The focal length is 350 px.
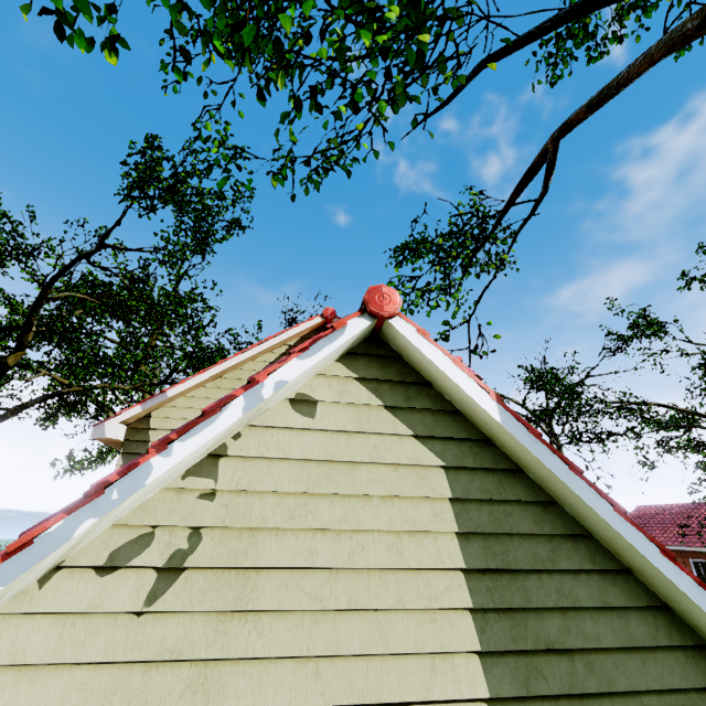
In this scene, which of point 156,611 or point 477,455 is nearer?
point 156,611

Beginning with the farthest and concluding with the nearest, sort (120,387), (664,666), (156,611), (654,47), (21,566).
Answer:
(120,387) > (654,47) > (664,666) > (156,611) > (21,566)

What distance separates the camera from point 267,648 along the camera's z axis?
230 cm

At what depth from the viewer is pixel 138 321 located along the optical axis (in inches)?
868

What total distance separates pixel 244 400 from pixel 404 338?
147 centimetres

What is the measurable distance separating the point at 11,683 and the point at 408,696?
7.84ft

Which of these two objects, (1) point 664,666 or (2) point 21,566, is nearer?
(2) point 21,566

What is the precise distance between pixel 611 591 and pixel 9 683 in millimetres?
4127

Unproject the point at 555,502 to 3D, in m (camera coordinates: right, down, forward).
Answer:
(1.75, 1.30, 3.06)

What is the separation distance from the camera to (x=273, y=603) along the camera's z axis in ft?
7.91

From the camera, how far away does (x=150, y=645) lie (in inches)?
87.2

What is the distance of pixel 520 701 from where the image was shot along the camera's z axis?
2420mm

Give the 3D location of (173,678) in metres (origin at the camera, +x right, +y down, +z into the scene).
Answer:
(-1.10, 2.01, 2.17)

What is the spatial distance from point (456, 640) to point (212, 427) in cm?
230

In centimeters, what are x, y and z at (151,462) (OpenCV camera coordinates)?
(-136, 74, 239)

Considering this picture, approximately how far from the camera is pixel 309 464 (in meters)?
2.85

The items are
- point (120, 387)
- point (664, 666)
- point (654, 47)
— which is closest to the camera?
point (664, 666)

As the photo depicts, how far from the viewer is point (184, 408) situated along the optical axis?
25.2ft

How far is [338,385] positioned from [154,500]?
1636 mm

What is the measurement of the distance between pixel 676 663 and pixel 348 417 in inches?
122

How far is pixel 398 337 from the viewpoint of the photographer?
3242 millimetres

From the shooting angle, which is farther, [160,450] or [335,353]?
[335,353]

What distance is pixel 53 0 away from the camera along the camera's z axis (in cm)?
343
